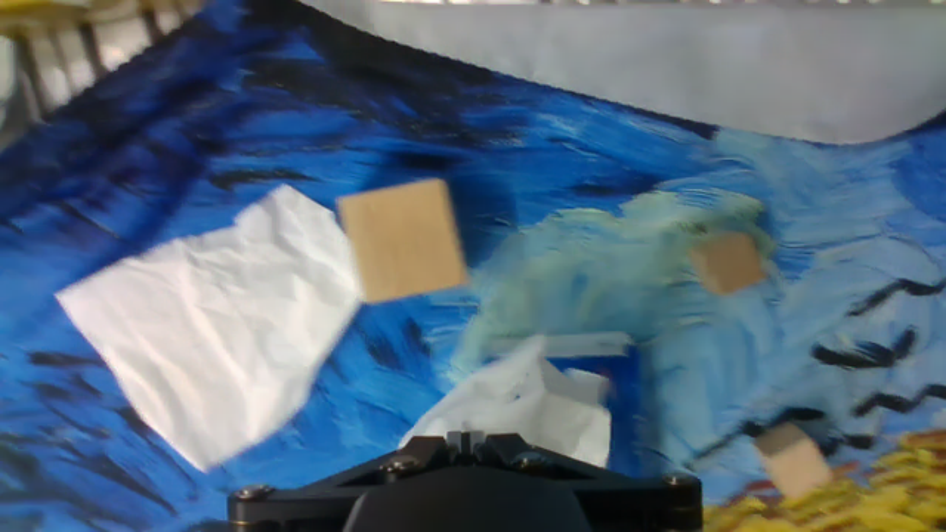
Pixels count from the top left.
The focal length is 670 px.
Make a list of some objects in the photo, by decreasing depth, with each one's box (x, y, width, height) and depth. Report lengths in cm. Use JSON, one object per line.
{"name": "white tissue", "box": [58, 186, 303, 284], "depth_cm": 42.3}
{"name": "wooden block", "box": [755, 424, 77, 74], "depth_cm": 42.1}
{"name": "wooden block", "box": [690, 233, 76, 63], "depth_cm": 40.5}
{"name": "wooden block", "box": [338, 179, 129, 124], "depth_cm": 36.7}

